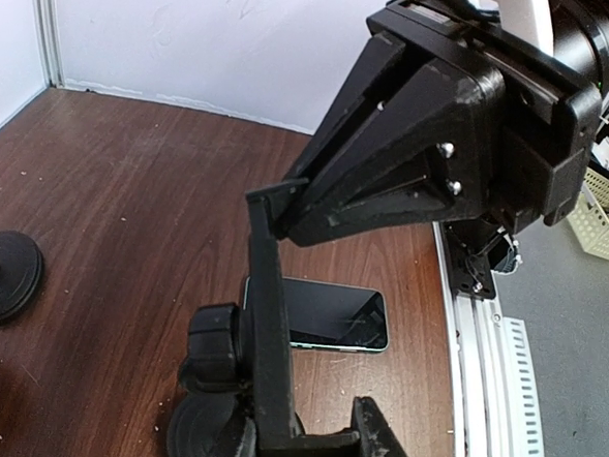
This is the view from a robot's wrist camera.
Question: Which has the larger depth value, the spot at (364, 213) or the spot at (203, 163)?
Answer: The spot at (203, 163).

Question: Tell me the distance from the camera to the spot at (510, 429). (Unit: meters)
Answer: Roughly 0.288 metres.

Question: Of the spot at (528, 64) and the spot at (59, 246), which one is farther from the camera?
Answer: The spot at (59, 246).

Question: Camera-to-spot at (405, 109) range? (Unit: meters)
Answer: Roughly 0.096 metres.

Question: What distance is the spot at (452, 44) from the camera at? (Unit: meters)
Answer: Roughly 0.093 metres.

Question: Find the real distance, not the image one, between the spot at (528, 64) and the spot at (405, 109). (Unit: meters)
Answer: Roughly 0.041 metres.

